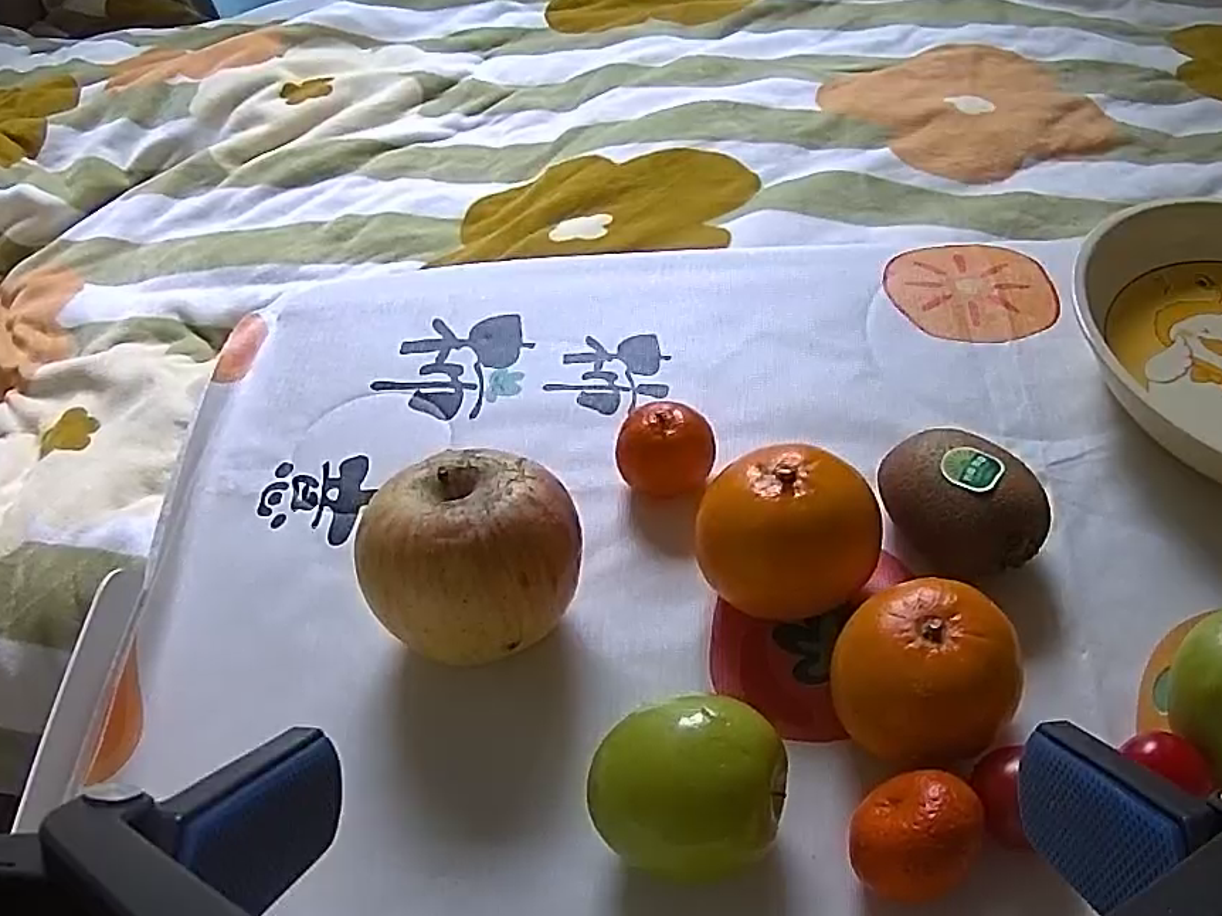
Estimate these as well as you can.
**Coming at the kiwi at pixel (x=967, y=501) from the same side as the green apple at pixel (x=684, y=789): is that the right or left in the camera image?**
Left.

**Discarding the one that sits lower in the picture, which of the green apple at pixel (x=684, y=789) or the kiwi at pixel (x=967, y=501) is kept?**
The kiwi.

